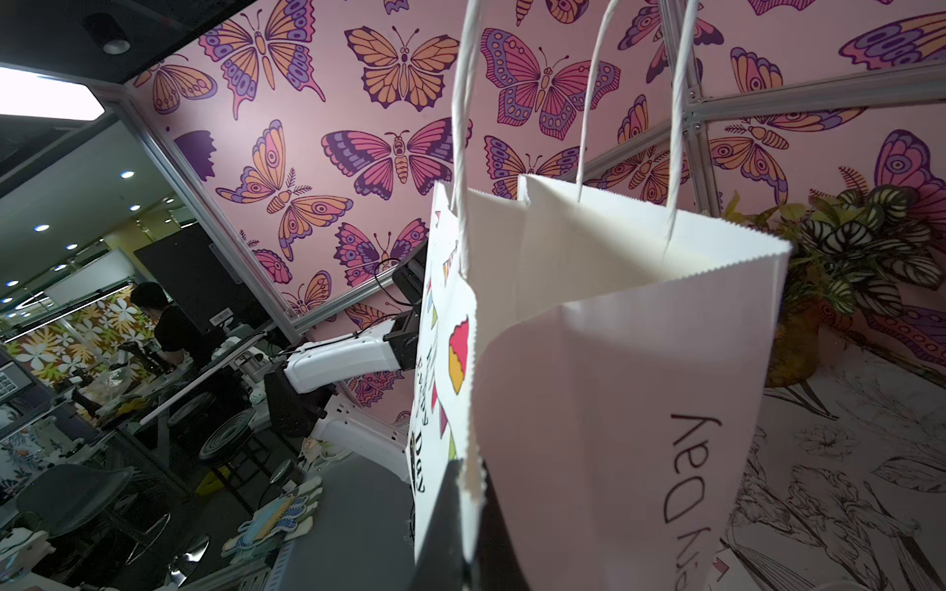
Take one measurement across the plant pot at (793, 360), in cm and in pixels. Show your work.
Real size ~ 12.8 cm
Edges: (790, 385), (802, 310)
Apparent size = sqrt((802 - 790)**2 + (385 - 310)**2) = 76 px
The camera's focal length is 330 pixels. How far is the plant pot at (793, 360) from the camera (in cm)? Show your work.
Depth = focal length * real size / apparent size = 330 * 12.8 / 76 = 55.6 cm
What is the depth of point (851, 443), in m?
0.462
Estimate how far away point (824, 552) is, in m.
0.394
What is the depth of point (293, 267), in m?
0.796
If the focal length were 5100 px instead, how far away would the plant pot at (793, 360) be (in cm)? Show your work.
Depth = focal length * real size / apparent size = 5100 * 12.8 / 76 = 858.9 cm
